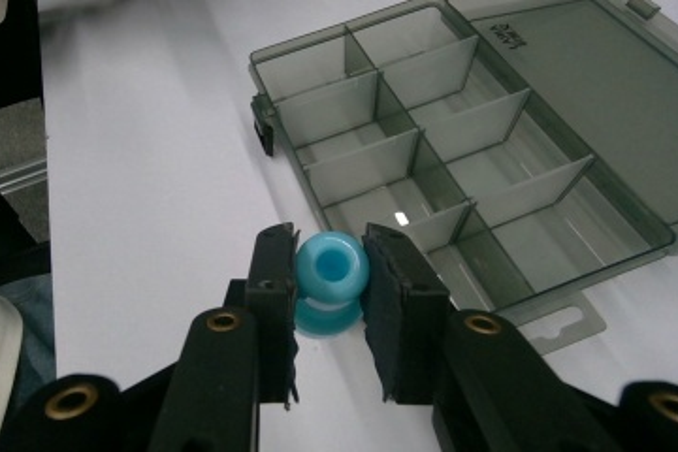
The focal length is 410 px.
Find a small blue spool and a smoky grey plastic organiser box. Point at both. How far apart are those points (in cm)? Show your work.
Small blue spool: pixel (330, 257), depth ≈ 10.0 cm
Smoky grey plastic organiser box: pixel (483, 134), depth ≈ 23.4 cm
Gap across the image ≈ 11.8 cm
Depth gap = 23.4 - 10.0 = 13.4 cm
Straight-line distance = sqrt(gap across the image^2 + depth gap^2) = sqrt(11.8^2 + 13.4^2) = 17.9 cm
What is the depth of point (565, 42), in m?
0.280
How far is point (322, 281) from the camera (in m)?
0.095
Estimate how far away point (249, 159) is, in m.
0.268
